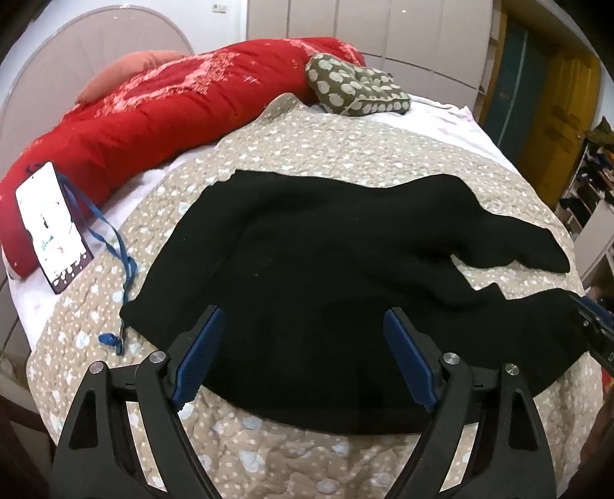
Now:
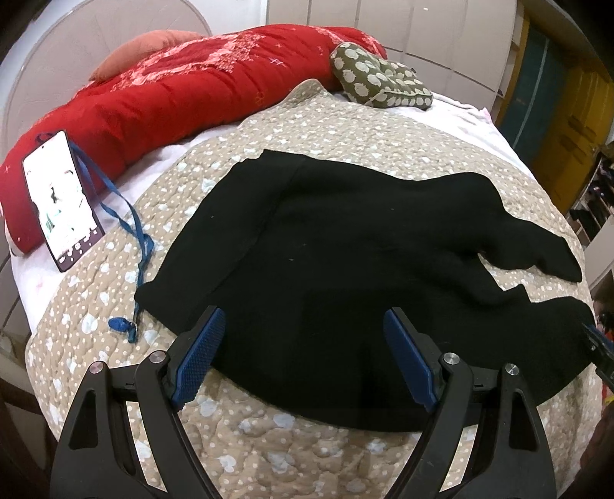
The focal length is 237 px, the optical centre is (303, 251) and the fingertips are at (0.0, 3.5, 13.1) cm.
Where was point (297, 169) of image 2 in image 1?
[266, 187]
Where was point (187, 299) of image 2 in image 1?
[165, 315]
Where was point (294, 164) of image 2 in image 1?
[263, 182]
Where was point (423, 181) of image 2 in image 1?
[394, 187]
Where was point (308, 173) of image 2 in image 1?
[276, 191]
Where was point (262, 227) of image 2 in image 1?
[231, 246]
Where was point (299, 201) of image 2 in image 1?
[265, 220]
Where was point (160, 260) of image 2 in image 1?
[142, 280]
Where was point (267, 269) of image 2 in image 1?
[233, 286]
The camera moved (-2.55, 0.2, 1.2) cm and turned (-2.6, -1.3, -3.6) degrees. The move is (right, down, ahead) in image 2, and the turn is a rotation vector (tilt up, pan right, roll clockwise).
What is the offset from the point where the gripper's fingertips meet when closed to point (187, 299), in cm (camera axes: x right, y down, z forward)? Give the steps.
In image 1: (165, 315)
Lens distortion: too large to triangulate
Depth by eye ≈ 14.9 cm
Right of the camera ≈ -8.1 cm
Down from the camera ≈ 3.4 cm
From the fingertips = (right, down, depth) - fingertips = (-8.1, 3.4, 14.9) - (0.0, 3.5, 13.1) = (-8.1, -0.1, 1.8) cm
Between the fingers? no
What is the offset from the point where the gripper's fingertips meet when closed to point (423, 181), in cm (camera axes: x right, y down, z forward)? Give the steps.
In image 1: (394, 187)
Lens distortion: too large to triangulate
Depth by eye ≈ 24.6 cm
Right of the camera ≈ 14.2 cm
Down from the camera ≈ -8.2 cm
From the fingertips = (right, down, depth) - fingertips = (14.2, -8.2, 24.6) - (0.0, 3.5, 13.1) = (14.2, -11.7, 11.5) cm
Between the fingers? no
